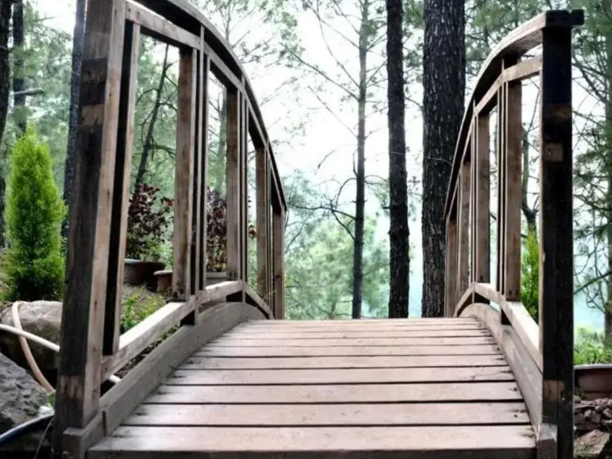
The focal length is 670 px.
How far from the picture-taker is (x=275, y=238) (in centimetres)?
617

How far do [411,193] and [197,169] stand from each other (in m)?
11.5

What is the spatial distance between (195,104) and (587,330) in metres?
10.0

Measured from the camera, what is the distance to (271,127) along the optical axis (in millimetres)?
16274

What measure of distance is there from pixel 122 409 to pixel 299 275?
1774 centimetres

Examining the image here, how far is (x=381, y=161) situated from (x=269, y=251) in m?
9.44

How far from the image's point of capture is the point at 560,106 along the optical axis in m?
1.89

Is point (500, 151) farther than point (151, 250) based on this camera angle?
No

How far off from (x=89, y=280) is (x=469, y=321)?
88.5 inches

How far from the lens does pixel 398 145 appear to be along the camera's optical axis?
9.27 metres

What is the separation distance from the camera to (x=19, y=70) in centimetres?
891

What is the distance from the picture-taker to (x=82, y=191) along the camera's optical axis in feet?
6.07

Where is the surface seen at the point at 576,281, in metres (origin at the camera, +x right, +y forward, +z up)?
(3.27, 7.99, -0.63)

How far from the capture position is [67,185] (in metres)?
8.38

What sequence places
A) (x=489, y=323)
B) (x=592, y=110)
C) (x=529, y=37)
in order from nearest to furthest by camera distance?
(x=529, y=37) → (x=489, y=323) → (x=592, y=110)

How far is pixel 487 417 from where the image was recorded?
2045mm

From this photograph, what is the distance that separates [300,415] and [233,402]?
10.7 inches

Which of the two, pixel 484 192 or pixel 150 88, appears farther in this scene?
pixel 150 88

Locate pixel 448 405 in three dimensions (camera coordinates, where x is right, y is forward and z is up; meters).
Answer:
(0.47, 2.16, -0.57)

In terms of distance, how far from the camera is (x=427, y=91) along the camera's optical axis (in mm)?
6210

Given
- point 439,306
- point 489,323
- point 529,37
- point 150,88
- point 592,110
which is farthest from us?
point 150,88

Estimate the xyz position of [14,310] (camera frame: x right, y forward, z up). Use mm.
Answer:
(-1155, 2668, -322)
